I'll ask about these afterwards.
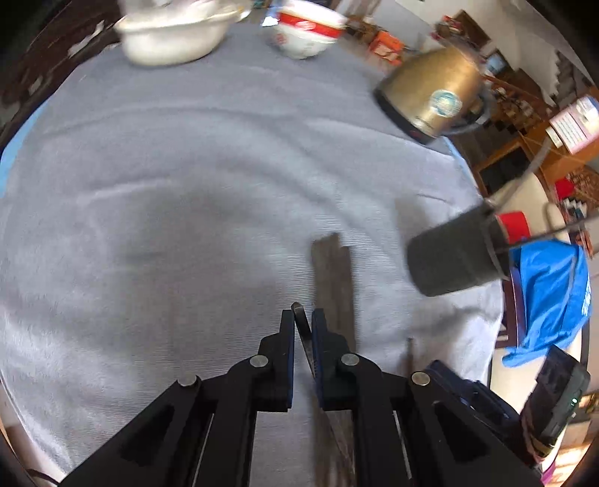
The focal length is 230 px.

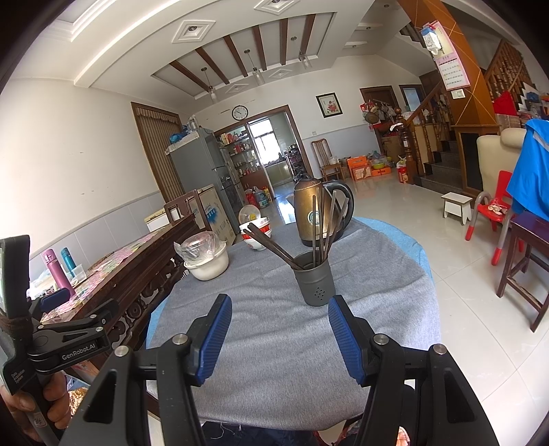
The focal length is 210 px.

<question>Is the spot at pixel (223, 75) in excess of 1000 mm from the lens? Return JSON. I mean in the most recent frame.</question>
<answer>{"result": true}</answer>
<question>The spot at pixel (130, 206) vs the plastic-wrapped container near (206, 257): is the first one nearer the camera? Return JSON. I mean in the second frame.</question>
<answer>{"result": false}</answer>
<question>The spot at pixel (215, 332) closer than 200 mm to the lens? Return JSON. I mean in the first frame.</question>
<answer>{"result": true}</answer>
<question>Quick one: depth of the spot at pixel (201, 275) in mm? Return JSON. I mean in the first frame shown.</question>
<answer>{"result_mm": 150}</answer>
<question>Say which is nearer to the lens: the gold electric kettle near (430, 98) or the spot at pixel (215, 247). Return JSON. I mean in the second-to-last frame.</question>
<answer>{"result": "spot at pixel (215, 247)"}</answer>
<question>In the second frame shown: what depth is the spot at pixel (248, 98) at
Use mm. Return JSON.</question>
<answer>{"result_mm": 3955}</answer>
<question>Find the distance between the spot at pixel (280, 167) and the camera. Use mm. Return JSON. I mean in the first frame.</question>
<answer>{"result_mm": 201}</answer>
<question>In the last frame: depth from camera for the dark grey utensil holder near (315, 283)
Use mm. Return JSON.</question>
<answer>{"result_mm": 417}</answer>
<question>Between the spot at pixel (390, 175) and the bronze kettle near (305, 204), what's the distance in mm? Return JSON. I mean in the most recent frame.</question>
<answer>{"result_mm": 3713}</answer>
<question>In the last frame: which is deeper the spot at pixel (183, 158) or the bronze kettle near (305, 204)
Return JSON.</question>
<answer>{"result": "spot at pixel (183, 158)"}</answer>
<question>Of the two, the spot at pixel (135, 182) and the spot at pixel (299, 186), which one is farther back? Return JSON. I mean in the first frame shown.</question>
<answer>{"result": "spot at pixel (299, 186)"}</answer>
